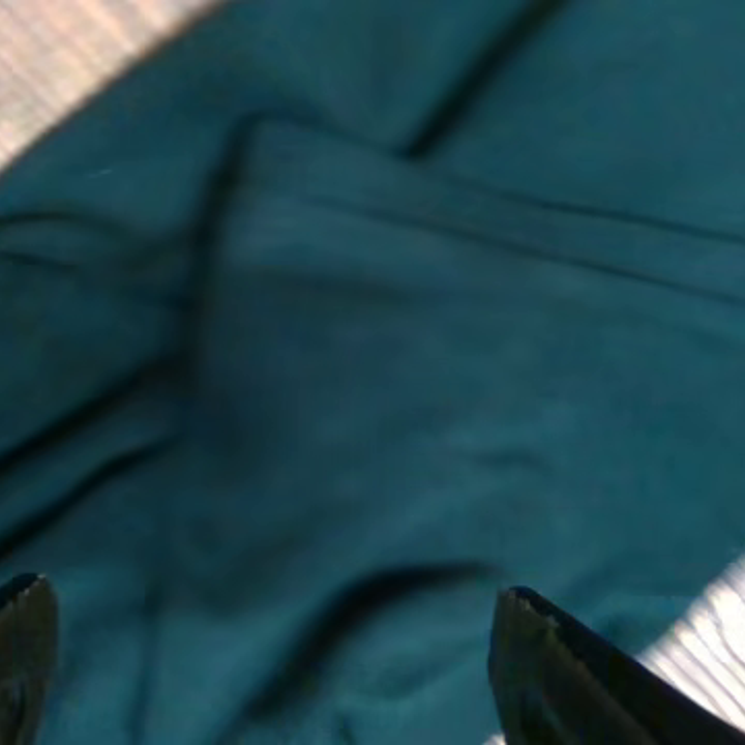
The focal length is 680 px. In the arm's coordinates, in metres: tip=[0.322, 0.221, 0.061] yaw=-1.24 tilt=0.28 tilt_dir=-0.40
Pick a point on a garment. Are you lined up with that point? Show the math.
Garment: pixel (427, 317)
Spot straight below the gripper: (219, 443)
Offset right in the image ≈ 0.050 m
Offset up in the image ≈ 0.031 m
Image right, in the arm's axes = (cos(yaw), sin(yaw)) = (cos(-1.24), sin(-1.24)) = (0.325, -0.946)
Image up, in the arm's axes = (-sin(yaw), cos(yaw)) = (0.946, 0.325)
Move = offset right × image right + offset up × image up = 0.050 × (0.325, -0.946) + 0.031 × (0.946, 0.325) = (0.046, -0.037) m
New position = tip + move = (0.322, 0.221) + (0.046, -0.037) = (0.368, 0.184) m
Length of the move = √(0.046² + (-0.037)²) = 0.059 m
Lined up (within 0.02 m)? 0.059 ≥ 0.02, so no
